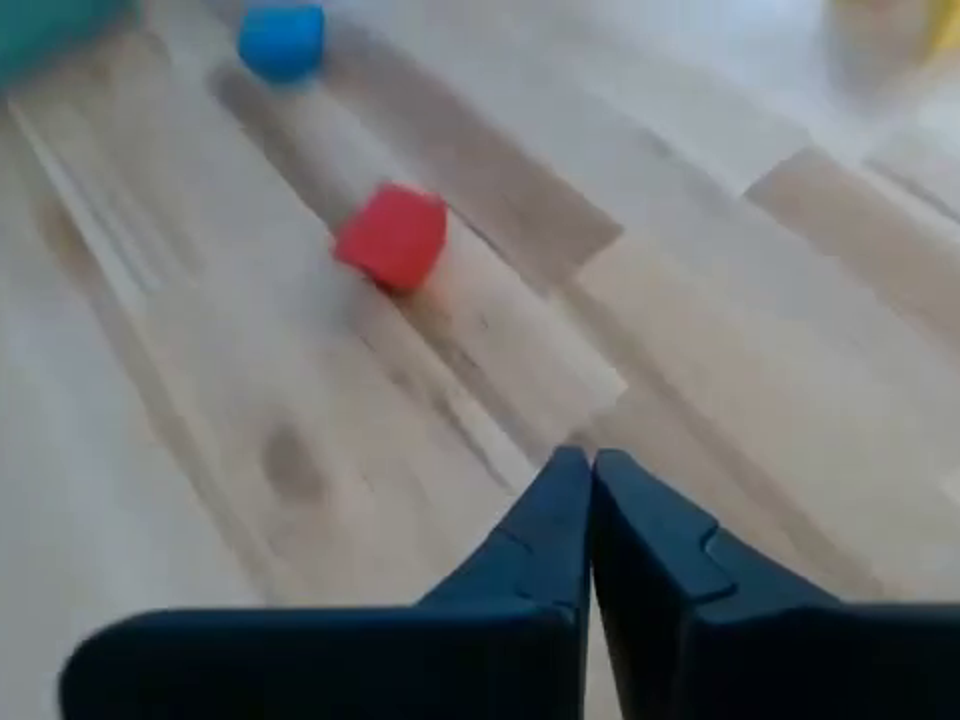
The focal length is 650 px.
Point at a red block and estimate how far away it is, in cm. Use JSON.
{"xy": [389, 247], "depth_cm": 24.5}
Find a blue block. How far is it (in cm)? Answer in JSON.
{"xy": [283, 41], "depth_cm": 31.4}
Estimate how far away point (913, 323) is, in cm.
22.3
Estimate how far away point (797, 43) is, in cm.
29.1
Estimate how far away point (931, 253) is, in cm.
23.4
